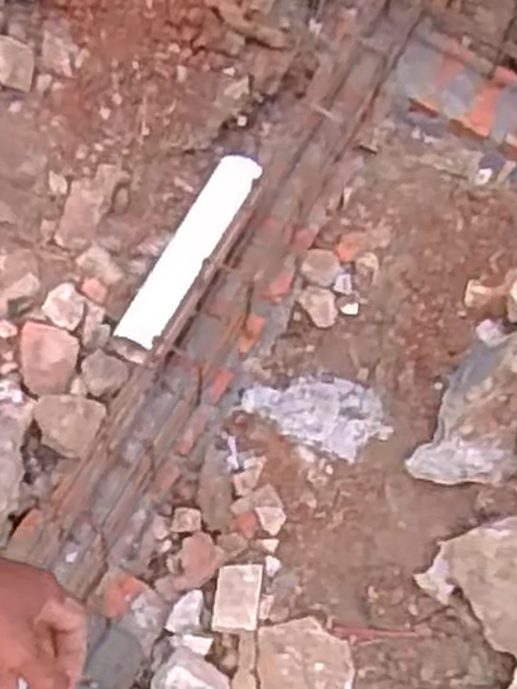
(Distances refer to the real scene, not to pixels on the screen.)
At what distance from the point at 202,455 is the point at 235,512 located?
114 mm

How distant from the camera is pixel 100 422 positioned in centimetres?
150.5

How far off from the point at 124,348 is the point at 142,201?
26.7 centimetres

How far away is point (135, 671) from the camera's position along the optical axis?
1389mm

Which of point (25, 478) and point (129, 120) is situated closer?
point (25, 478)

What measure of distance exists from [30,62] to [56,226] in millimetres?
267

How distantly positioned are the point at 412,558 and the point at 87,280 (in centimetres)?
68.3

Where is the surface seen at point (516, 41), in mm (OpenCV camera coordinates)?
(445, -524, 1779)

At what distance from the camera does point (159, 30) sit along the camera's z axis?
1612 millimetres

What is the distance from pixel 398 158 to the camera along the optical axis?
5.814 feet

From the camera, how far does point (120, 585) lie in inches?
57.20

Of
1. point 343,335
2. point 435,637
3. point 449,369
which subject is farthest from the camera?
point 343,335

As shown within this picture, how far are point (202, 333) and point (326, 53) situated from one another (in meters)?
0.567

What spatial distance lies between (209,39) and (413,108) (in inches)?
17.22

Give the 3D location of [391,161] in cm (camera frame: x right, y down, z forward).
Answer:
(23.0, -32.0, 175.6)

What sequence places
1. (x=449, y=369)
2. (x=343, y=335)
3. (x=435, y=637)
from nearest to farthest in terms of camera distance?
(x=435, y=637) < (x=449, y=369) < (x=343, y=335)

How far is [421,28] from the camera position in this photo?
1.828 metres

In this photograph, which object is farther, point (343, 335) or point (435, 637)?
point (343, 335)

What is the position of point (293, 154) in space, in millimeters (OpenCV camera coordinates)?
(58, -324, 1704)

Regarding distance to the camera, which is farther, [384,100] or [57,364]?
[384,100]

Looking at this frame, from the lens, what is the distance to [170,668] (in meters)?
1.382

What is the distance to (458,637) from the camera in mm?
1331

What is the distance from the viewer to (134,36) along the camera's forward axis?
5.298 ft
